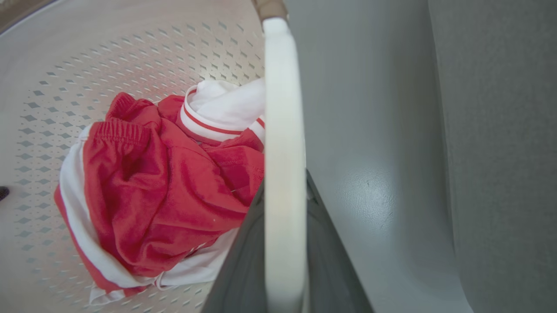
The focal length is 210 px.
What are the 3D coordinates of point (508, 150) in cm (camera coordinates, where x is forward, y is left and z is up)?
(14.7, -16.6, 0.3)

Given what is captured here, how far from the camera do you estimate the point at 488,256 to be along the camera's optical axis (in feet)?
0.556

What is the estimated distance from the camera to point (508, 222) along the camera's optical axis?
14.7 cm

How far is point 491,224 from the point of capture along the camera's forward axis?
167mm

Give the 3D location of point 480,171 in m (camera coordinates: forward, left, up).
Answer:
(0.180, -0.175, -0.015)

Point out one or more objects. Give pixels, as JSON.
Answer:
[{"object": "handle", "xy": [283, 131]}]

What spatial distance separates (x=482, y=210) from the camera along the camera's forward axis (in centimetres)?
17.8

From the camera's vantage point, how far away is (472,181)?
0.193 m

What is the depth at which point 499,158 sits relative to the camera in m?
0.156

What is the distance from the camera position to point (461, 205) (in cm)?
21.0

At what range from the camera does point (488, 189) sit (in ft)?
0.563
